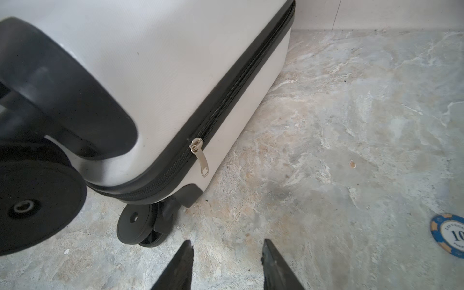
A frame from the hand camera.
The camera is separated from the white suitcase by 116 millimeters.
